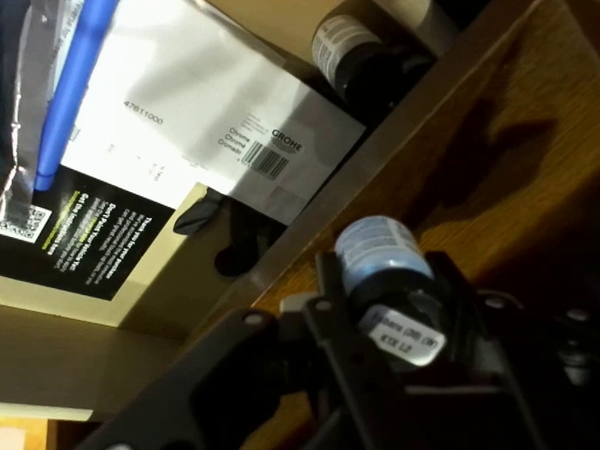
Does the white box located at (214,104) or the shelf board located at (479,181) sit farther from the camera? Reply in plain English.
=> The white box is further.
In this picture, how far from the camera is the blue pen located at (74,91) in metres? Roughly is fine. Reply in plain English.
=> About 0.22 meters.
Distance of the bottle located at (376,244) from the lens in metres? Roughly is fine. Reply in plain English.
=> It's roughly 0.16 meters from the lens.
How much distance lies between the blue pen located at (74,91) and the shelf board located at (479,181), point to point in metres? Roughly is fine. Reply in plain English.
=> Just about 0.19 meters.
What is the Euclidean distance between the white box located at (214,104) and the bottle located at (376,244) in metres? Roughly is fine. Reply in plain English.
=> About 0.14 meters apart.
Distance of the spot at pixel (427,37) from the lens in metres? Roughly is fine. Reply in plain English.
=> Close to 0.19 meters.
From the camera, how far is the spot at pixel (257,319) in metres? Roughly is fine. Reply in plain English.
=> Maybe 0.12 meters.
